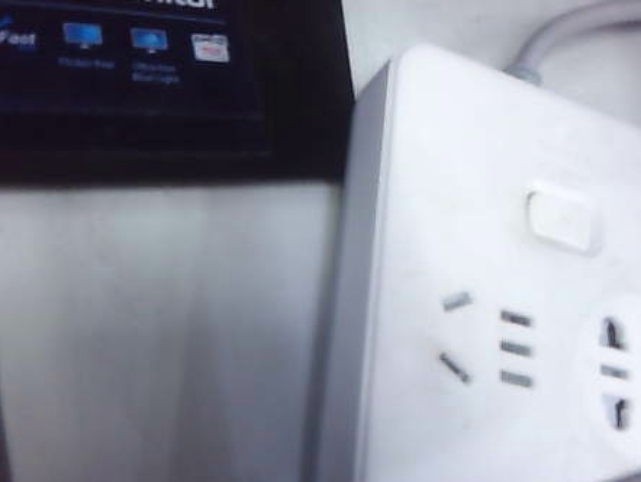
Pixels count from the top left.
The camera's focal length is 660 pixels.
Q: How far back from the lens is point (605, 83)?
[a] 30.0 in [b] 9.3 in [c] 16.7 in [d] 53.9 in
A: b
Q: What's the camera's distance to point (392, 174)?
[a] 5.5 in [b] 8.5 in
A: a
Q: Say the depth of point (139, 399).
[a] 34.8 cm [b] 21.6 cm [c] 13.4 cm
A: c
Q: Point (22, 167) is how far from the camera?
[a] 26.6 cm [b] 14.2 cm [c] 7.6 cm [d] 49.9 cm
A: b
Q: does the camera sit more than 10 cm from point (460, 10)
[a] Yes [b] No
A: a
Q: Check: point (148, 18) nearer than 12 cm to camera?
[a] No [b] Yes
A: a
